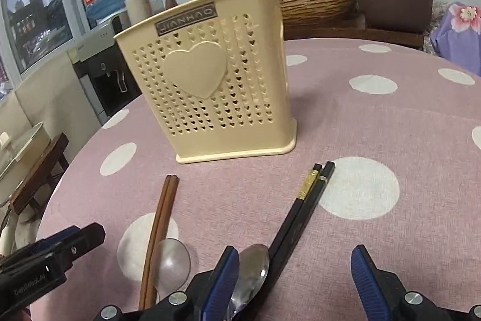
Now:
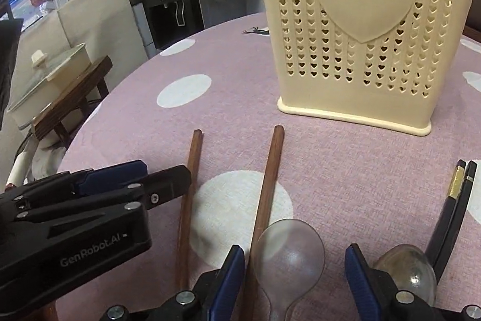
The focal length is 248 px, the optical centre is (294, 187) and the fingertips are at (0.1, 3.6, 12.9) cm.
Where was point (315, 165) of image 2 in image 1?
[195, 199]
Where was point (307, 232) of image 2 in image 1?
[179, 248]
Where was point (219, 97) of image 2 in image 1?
[140, 160]
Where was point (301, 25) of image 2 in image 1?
[166, 99]
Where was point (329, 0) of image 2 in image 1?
[174, 76]
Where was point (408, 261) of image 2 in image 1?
[261, 258]
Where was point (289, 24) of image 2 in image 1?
[158, 100]
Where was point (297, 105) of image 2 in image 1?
[187, 155]
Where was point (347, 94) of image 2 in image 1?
[216, 138]
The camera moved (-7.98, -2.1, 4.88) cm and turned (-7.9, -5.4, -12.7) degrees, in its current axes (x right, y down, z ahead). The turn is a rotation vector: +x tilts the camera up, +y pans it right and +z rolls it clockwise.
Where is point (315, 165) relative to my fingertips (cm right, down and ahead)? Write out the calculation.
Same point in image 1: (195, 199)
Lens distortion: too large to triangulate
Depth ≈ 16.7 cm
Right of the camera = (x - centre x) · depth / focal length = (315 - 294) · 16.7 / 248 = 1.4 cm
Down from the camera = (y - centre y) · depth / focal length = (165 - 187) · 16.7 / 248 = -1.5 cm
Offset = (right, down, depth) - fingertips = (1.4, -1.5, 16.7) - (0.1, 3.6, 12.9) = (1.3, -5.1, 3.8) cm
Would closing now pinch that exact spot? no
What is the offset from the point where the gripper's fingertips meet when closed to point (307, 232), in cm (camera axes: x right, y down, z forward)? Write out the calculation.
Same point in image 1: (179, 248)
Lens distortion: too large to triangulate
Depth ≈ 12.5 cm
Right of the camera = (x - centre x) · depth / focal length = (307 - 294) · 12.5 / 248 = 0.7 cm
Down from the camera = (y - centre y) · depth / focal length = (232 - 187) · 12.5 / 248 = 2.3 cm
Offset = (right, down, depth) - fingertips = (0.7, 2.3, 12.5) - (0.1, 3.6, 12.9) = (0.6, -1.3, -0.4) cm
Would closing now pinch that exact spot? maybe
